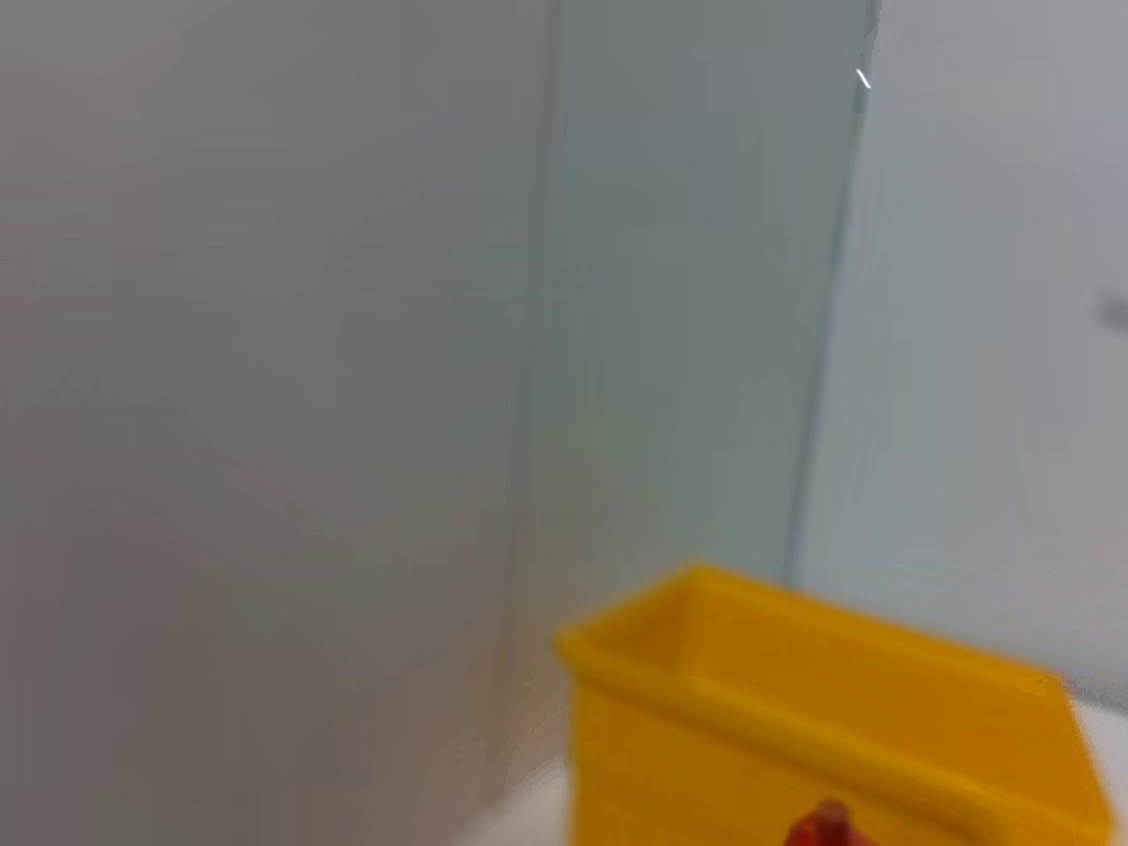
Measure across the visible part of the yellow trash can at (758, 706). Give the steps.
Real size ≈ 21.9 cm
Opposite edges: (573, 706), (1070, 706)
Size in the image = 1070 − 573 = 497 px
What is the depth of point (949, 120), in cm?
76.7
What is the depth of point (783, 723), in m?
0.42
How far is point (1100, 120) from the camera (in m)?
0.72
